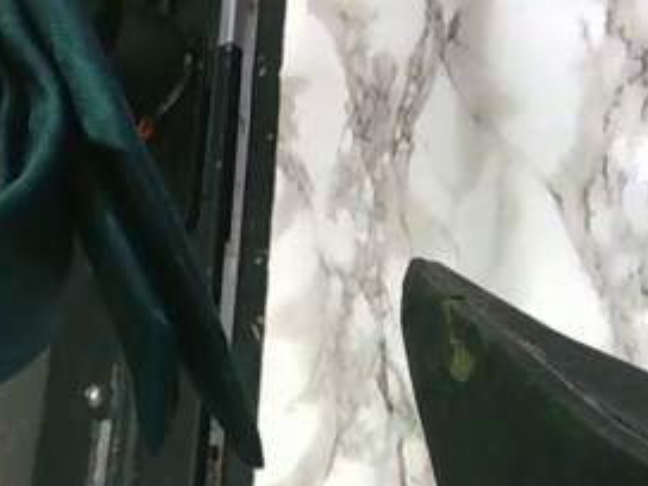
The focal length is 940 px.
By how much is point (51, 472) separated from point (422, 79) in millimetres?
292

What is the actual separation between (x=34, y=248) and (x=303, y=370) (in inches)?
11.81

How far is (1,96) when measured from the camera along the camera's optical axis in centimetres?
13.2

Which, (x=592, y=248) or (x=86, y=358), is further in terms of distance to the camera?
(x=86, y=358)

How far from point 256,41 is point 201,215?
10.2cm

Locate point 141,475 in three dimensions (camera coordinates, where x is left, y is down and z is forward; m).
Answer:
(0.092, 0.116, 0.472)

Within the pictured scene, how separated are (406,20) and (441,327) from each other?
337mm

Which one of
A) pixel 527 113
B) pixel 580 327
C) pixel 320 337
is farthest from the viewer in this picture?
pixel 320 337

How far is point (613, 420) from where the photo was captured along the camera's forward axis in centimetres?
8.9

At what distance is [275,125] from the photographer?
0.485m

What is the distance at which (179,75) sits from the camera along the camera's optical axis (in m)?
0.516

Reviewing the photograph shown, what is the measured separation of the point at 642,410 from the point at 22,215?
83mm

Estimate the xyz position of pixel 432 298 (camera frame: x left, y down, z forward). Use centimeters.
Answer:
(-1.5, 0.8, 13.8)

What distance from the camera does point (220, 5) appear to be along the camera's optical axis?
53.2 cm

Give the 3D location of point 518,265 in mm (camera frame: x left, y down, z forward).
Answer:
(-73, 8, 380)

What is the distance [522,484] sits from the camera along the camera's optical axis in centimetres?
10.7

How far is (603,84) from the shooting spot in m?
0.378

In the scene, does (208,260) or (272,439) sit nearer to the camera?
(272,439)

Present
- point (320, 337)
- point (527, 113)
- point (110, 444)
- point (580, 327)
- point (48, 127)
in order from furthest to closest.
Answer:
point (110, 444) → point (320, 337) → point (527, 113) → point (580, 327) → point (48, 127)

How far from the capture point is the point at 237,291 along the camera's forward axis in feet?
1.543

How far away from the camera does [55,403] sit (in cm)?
52.7

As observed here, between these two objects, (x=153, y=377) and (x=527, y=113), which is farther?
(x=527, y=113)

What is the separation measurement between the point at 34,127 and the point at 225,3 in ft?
1.381
